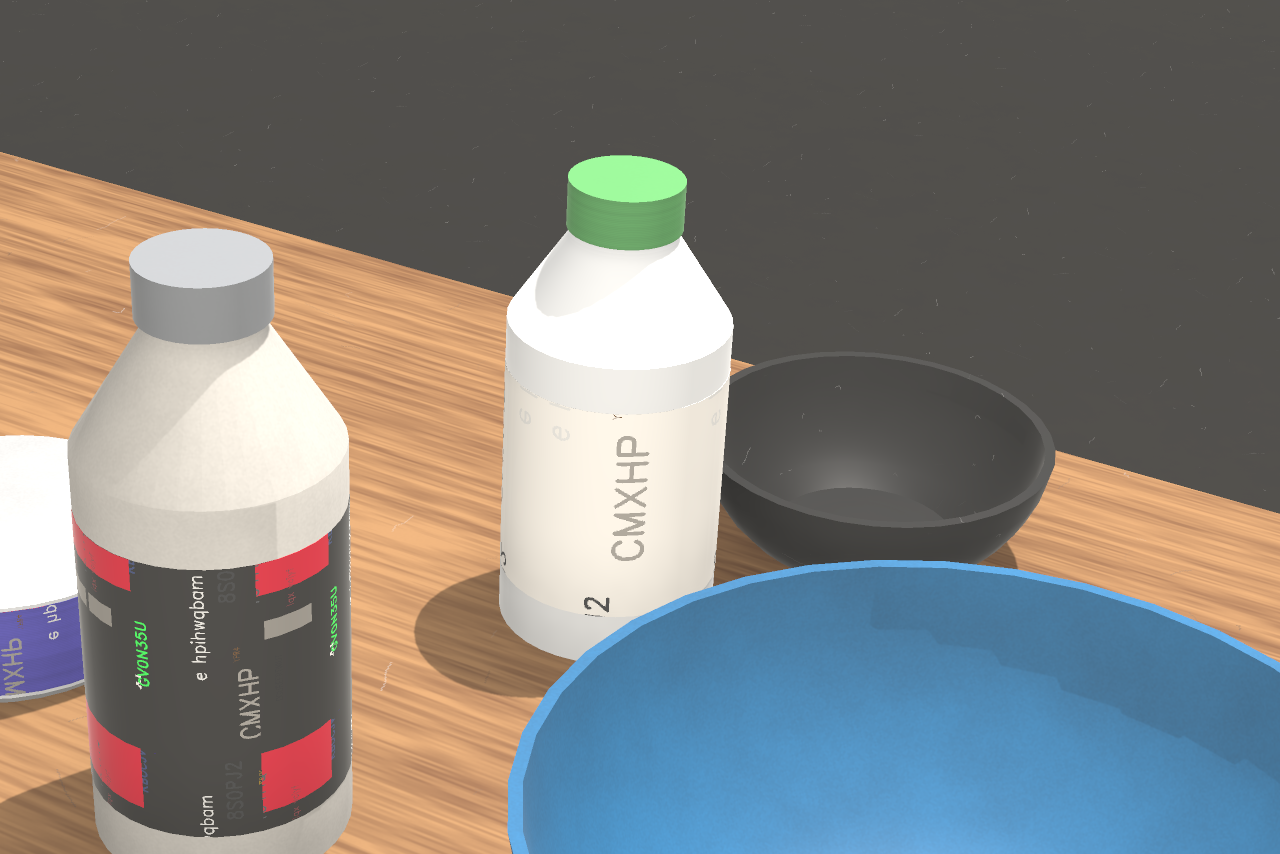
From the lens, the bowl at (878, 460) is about 71.2 centimetres away.
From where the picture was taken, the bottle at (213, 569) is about 50.0 centimetres away.
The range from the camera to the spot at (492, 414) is 74.6 centimetres.
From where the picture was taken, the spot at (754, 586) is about 54.2 centimetres away.
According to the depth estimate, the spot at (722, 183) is 254.4 centimetres from the camera.
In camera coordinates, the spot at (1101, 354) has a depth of 223.0 centimetres.
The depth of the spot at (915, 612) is 55.5 centimetres.
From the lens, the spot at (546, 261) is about 60.4 centimetres away.
